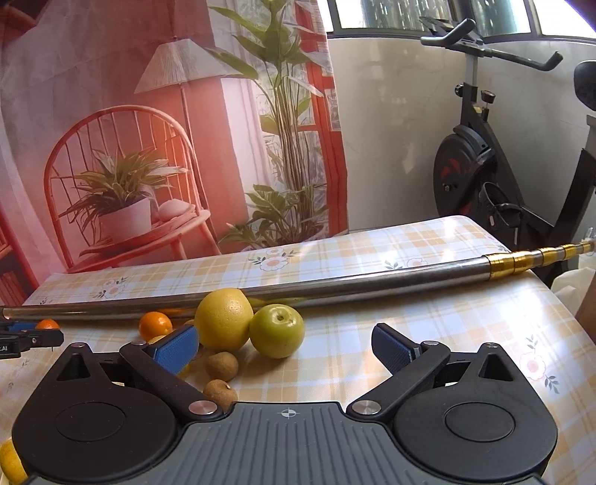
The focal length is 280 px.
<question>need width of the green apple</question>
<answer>The green apple: about 1.8 inches.</answer>
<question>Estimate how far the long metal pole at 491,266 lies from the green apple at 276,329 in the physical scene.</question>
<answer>About 9.4 inches, straight-line.</answer>
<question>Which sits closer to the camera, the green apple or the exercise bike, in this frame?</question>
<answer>Closer: the green apple</answer>
